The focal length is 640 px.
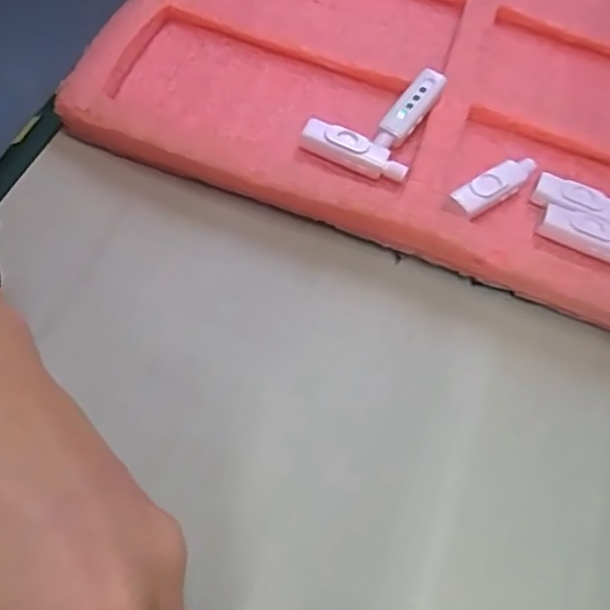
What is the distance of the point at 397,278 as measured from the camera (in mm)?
327

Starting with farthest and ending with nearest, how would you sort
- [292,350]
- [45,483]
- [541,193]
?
[541,193]
[292,350]
[45,483]

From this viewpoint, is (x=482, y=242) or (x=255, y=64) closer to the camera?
(x=482, y=242)

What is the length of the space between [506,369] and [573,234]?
0.07 metres

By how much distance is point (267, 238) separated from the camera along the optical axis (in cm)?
32.3

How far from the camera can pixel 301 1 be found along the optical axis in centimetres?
38.9

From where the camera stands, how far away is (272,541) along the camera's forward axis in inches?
10.71

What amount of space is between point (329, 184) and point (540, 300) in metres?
0.12

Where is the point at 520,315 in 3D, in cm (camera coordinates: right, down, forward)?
(10.6, 0.5, 32.6)

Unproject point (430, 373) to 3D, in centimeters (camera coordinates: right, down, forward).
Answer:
(5.7, 3.1, 30.1)

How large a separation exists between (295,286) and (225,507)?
105mm

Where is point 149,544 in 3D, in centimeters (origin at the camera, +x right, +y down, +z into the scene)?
(-3.9, 5.9, 16.1)

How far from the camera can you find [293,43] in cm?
36.3

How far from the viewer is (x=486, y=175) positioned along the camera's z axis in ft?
1.06

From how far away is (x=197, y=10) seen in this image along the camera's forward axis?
36.2 cm

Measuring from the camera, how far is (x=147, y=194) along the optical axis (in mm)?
323

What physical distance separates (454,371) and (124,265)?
0.544 feet

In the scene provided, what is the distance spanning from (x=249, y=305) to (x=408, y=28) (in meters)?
0.21

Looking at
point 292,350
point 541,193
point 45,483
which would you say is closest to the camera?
point 45,483

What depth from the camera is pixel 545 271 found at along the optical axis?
299 mm

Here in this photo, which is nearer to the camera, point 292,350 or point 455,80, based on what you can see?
point 292,350

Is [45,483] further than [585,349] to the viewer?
No

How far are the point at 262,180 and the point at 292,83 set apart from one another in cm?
8.4
